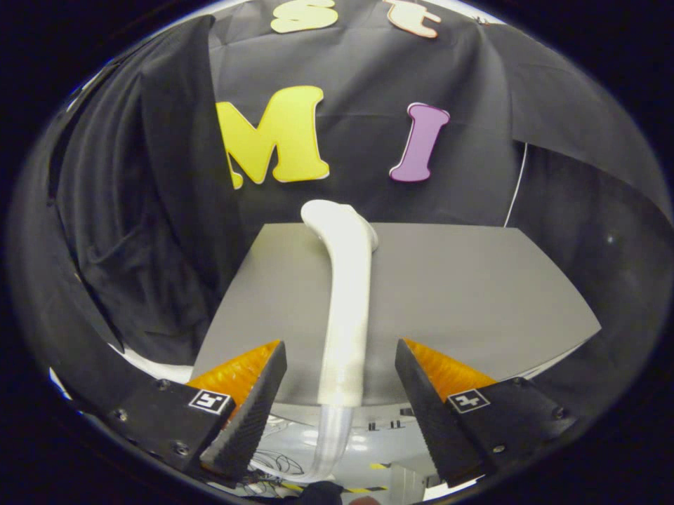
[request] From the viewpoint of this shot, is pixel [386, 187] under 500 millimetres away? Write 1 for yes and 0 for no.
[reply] 0
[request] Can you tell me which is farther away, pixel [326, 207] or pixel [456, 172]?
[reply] Pixel [456, 172]
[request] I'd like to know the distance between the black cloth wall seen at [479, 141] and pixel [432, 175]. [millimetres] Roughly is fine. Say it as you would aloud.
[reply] Two hundred seventeen millimetres
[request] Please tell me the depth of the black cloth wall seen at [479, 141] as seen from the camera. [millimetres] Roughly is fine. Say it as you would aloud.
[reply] Five hundred twenty-seven millimetres
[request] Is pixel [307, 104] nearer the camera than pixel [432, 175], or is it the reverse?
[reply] Pixel [307, 104]
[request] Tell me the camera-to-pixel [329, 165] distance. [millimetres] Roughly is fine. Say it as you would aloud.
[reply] Five hundred seventy-seven millimetres
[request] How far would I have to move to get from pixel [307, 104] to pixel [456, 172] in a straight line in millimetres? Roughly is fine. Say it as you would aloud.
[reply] Four hundred ninety-six millimetres
